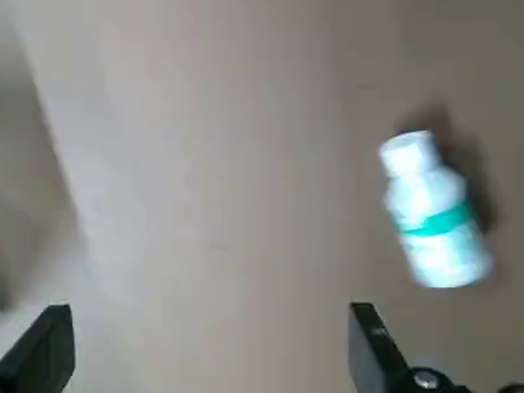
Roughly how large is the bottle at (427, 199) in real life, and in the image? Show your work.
True span ≈ 10.6 cm
Endpoints: (406, 134), (457, 287)
Apparent span = √((457 - 406)² + (287 - 134)²) = 161 px
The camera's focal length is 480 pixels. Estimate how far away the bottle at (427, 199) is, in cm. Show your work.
Distance = focal length · true span / apparent span = 480 · 10.6 / 161 = 31.6 cm
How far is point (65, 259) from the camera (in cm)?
38.5
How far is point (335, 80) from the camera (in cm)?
32.5
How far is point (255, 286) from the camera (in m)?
0.373
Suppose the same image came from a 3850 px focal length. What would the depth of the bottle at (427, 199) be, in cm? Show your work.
Distance = focal length · true span / apparent span = 3850 · 10.6 / 161 = 253.5 cm
